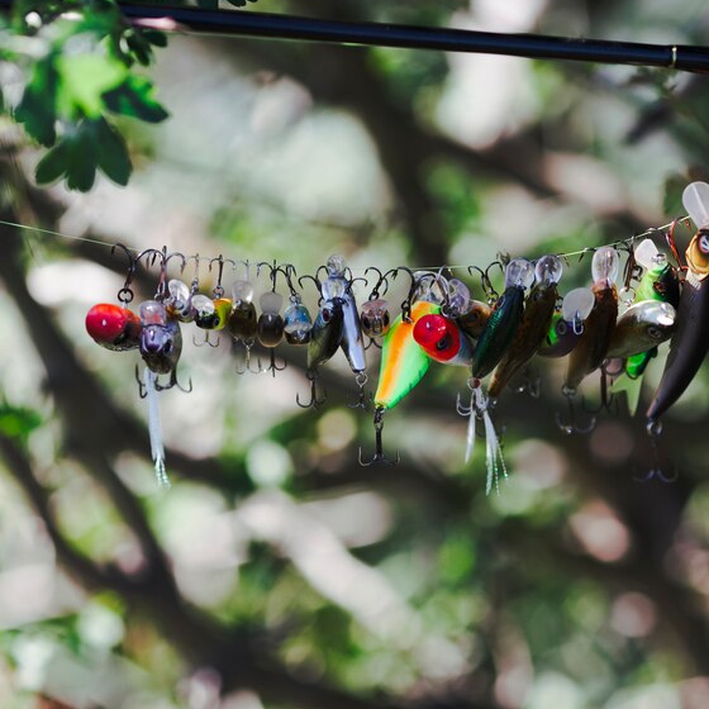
Between the orange and green lure near (403, 358) and the treble hook near (377, 445), what's the distance? (Unit: m) 0.036
Give an estimate of the distance between the fishing lure near (695, 299) and the green leaf near (86, 156). (Unit: m) 0.228
Can you tell if the fishing lure near (695, 299) is more than 0.22 m away from the camera? yes
How far is the surface at (437, 301) located from the surface at (160, 326)? (Unit: m) 0.109
what depth is the green leaf near (86, 156) at
(Unit: m) 0.516
What distance separates the treble hook near (377, 445) from the camera? (Unit: m) 0.562
How far off is the orange and green lure near (403, 358) from whoever took this picture? (Unit: m) 0.574
